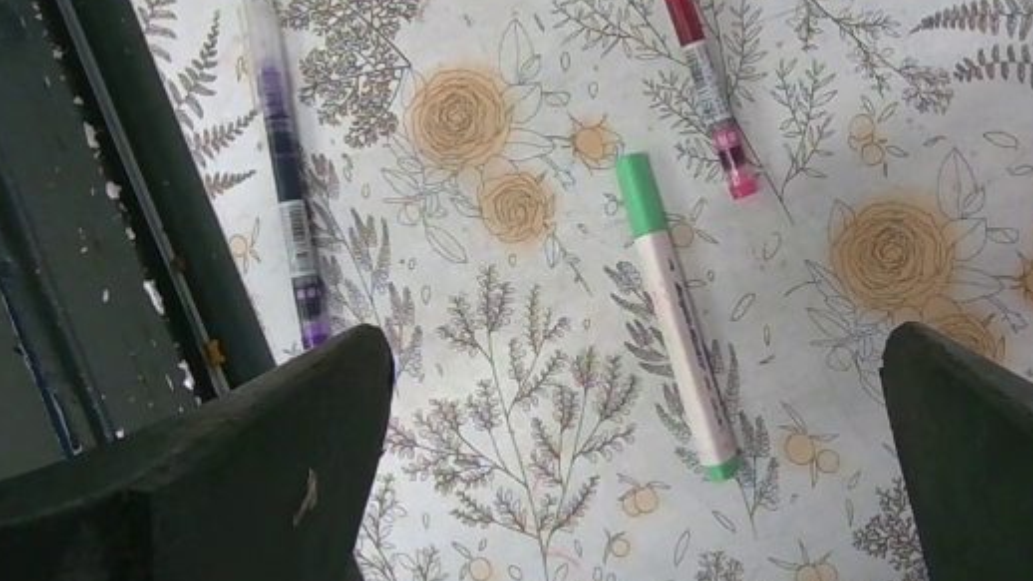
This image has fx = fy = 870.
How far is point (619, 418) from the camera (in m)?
0.323
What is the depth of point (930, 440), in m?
0.125
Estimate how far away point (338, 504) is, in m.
0.123
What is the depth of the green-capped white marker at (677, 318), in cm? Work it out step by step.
Actual size ≈ 12.1 cm
Edge pixels: (628, 157), (726, 477)
Apparent size = √((726 - 628)² + (477 - 157)²) = 335 px
Distance from the camera = focal length × actual size / apparent size = 870 × 12.1 / 335 = 31.4 cm
